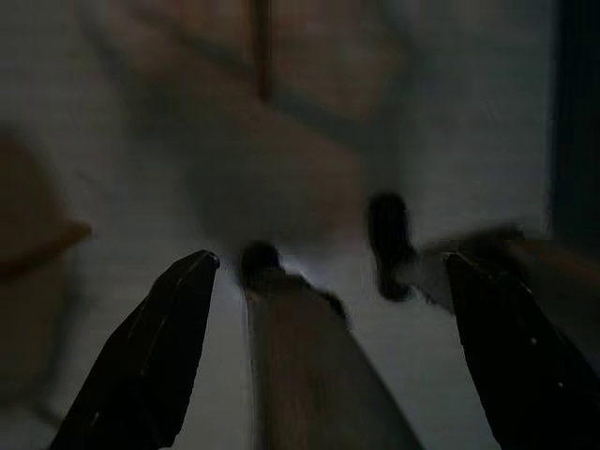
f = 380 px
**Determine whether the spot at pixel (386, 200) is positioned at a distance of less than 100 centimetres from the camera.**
yep

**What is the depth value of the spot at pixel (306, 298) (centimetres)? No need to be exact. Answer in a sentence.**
The camera sees the spot at pixel (306, 298) at a depth of 25 centimetres.

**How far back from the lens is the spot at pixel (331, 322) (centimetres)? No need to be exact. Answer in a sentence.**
The spot at pixel (331, 322) sits 22 centimetres from the camera.

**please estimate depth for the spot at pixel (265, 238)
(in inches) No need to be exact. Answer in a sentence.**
From the lens, the spot at pixel (265, 238) is about 24 inches away.

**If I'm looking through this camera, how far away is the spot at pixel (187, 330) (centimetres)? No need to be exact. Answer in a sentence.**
The spot at pixel (187, 330) appears at a camera distance of 9 centimetres.

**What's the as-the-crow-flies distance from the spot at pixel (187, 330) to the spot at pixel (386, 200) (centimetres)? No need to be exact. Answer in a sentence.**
The Euclidean distance from the spot at pixel (187, 330) to the spot at pixel (386, 200) measures 58 centimetres.

